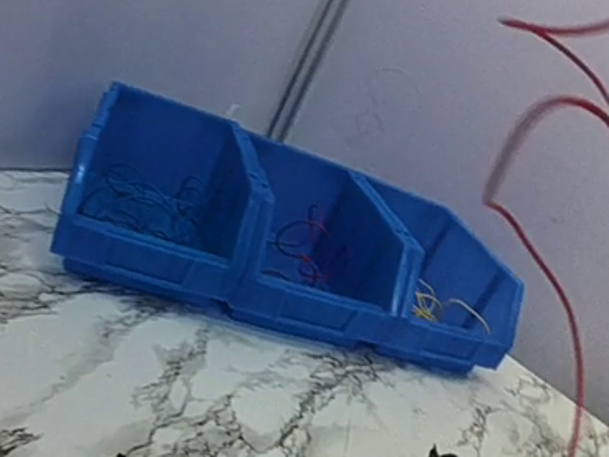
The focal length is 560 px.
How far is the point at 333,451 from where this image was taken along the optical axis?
0.39 m

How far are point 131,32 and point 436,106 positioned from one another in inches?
16.92

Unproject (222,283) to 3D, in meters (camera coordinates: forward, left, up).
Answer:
(0.447, 0.066, -0.045)

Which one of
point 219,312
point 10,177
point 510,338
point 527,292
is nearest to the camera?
point 219,312

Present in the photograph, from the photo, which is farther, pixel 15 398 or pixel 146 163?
pixel 146 163

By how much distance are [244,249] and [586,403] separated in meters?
0.54

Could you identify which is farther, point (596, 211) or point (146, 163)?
point (596, 211)

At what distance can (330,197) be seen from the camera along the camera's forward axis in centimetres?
67.6

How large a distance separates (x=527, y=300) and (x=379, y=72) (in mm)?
396

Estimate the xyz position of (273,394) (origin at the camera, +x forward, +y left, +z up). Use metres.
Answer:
(0.417, 0.023, -0.128)

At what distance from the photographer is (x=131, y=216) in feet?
1.81

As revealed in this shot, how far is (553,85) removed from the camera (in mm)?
676

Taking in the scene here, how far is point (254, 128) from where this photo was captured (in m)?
0.87

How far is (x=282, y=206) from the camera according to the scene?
26.51 inches

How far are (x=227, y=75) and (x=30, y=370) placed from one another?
0.54 metres

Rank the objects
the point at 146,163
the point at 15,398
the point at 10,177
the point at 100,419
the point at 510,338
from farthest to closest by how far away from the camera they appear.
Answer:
the point at 146,163, the point at 510,338, the point at 10,177, the point at 100,419, the point at 15,398

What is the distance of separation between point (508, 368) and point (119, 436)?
0.49 meters

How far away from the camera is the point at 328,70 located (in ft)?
2.83

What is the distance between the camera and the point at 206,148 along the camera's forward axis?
621 mm

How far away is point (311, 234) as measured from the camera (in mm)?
679

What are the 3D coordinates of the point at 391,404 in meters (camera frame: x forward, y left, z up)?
(0.472, -0.077, -0.155)

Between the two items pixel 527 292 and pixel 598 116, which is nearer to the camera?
pixel 598 116

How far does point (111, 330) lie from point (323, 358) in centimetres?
19.2
